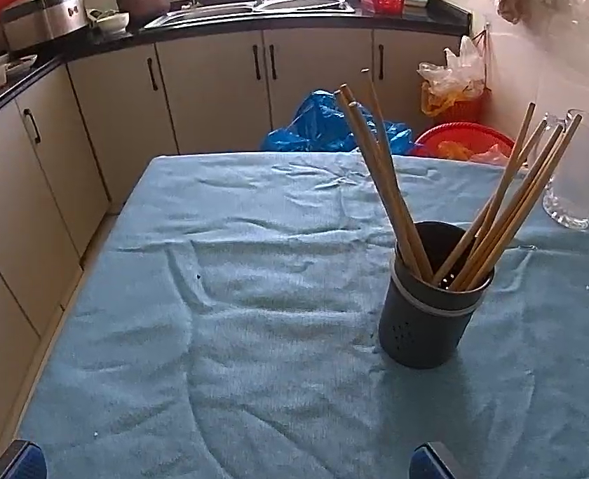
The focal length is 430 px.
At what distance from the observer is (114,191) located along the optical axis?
1747 mm

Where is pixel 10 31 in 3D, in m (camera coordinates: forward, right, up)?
(1.220, -0.993, 0.844)

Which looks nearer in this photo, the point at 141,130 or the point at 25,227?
the point at 25,227

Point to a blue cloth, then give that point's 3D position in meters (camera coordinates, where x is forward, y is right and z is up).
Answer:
(233, 386), at (0.338, -0.050, -0.120)

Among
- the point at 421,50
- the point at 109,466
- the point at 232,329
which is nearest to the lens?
the point at 109,466

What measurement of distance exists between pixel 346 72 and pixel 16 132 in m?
1.085

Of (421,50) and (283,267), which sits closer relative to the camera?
(283,267)

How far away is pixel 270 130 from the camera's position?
62.01 inches

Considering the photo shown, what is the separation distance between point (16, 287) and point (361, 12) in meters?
1.448

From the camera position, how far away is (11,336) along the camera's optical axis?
103.3cm

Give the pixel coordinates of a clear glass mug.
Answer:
(580, 175)

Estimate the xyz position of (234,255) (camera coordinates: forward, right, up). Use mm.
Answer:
(469, -65, -17)

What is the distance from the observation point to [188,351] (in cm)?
36.6

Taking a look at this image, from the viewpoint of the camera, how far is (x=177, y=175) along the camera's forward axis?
1.998ft

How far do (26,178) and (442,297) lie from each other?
1.286 meters

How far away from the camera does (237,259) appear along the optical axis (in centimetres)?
46.2

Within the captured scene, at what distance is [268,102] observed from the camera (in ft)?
4.937

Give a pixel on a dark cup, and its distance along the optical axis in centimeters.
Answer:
(432, 301), 30.1 centimeters

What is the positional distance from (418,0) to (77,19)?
133.7 centimetres

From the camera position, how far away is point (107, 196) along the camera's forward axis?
1758 mm
